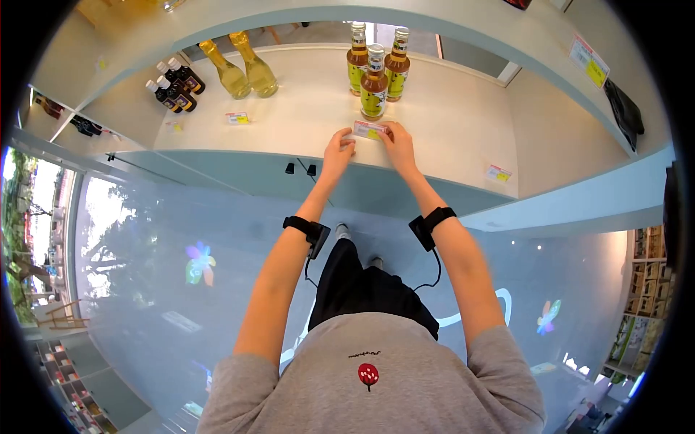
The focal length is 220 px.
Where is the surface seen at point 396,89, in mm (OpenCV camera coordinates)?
(128, -305, 452)

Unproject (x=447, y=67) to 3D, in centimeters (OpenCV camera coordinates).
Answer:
(30.7, -43.6, 48.1)

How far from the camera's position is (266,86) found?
19.21 inches

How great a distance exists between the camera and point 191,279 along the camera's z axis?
4940 millimetres

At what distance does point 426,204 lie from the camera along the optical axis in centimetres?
39.3

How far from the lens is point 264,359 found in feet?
0.68

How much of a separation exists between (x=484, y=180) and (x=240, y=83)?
2.326ft

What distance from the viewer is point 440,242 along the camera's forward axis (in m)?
0.36

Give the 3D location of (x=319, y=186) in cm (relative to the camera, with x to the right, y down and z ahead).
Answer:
(-4.0, -5.7, 40.4)

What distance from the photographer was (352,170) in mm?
1021

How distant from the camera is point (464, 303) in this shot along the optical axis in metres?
0.28

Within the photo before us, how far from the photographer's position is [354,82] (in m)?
0.44

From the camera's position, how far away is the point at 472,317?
252 millimetres
